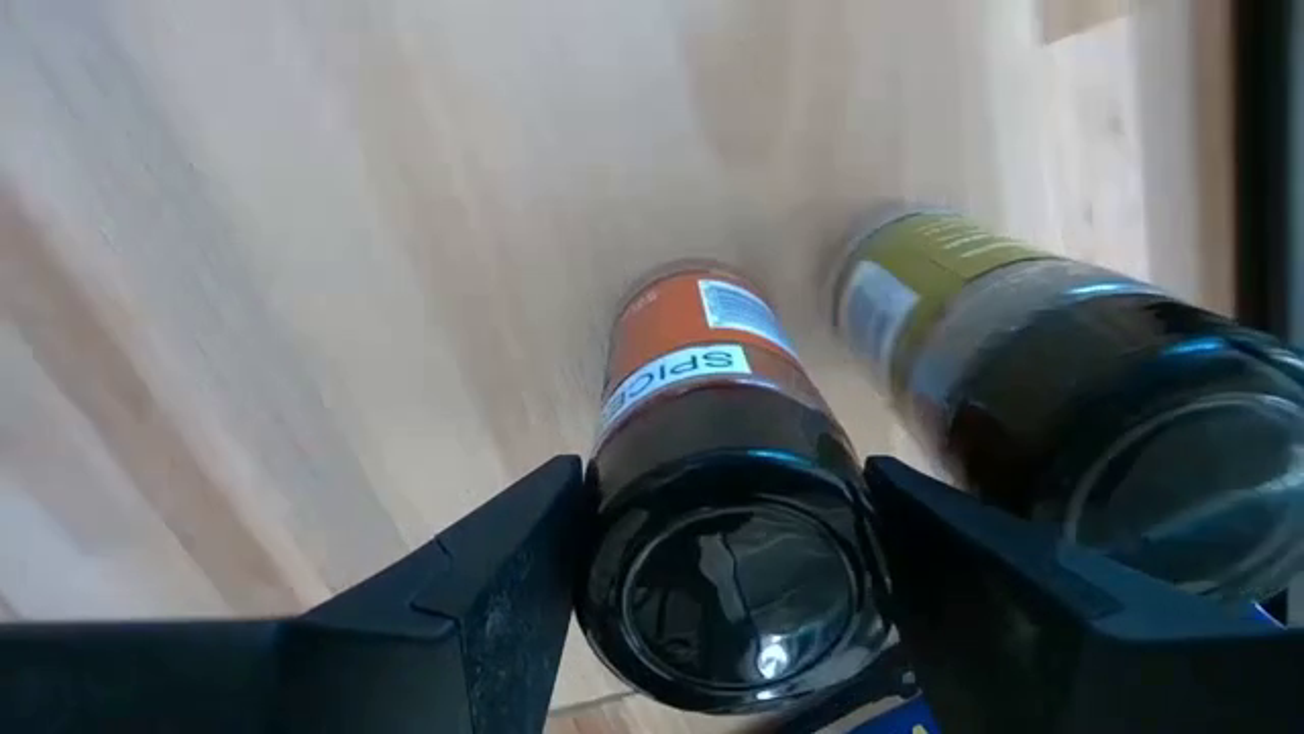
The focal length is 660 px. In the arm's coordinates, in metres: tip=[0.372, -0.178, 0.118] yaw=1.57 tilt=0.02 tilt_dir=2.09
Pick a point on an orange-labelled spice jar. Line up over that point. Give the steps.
Orange-labelled spice jar: at (710, 490)
Where the gripper would land: (728, 482)
Gap right in the image ≈ -0.005 m
Gap up in the image ≈ 0.013 m
Image right, in the arm's axes = (cos(yaw), sin(yaw)) = (cos(1.57), sin(1.57)) = (0.001, 1.000)
Image up, in the arm's axes = (-sin(yaw), cos(yaw)) = (-1.000, 0.001)
Move = gap right * image right + gap up * image up = -0.005 * (0.001, 1.000) + 0.013 * (-1.000, 0.001) = (-0.013, -0.005) m
New position = tip + move = (0.372, -0.178) + (-0.013, -0.005) = (0.359, -0.183) m
Distance to move = sqrt((-0.013)^2 + (-0.005)^2) = 0.014 m
Lined up to begin with (within 0.02 m)? 0.014 < 0.02, so yes
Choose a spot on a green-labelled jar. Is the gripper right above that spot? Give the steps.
Green-labelled jar: at (1060, 388)
Where the gripper would land: (728, 482)
Gap right in the image ≈ 0.043 m
Gap up in the image ≈ 0.022 m
Image right, in the arm's axes = (cos(yaw), sin(yaw)) = (cos(1.57), sin(1.57)) = (0.001, 1.000)
Image up, in the arm's axes = (-sin(yaw), cos(yaw)) = (-1.000, 0.001)
Move = gap right * image right + gap up * image up = 0.043 * (0.001, 1.000) + 0.022 * (-1.000, 0.001) = (-0.022, 0.043) m
New position = tip + move = (0.372, -0.178) + (-0.022, 0.043) = (0.350, -0.135) m
Distance to move = sqrt((-0.022)^2 + 0.043^2) = 0.048 m
Lined up (within 0.02 m)? 0.048 >= 0.02, so no
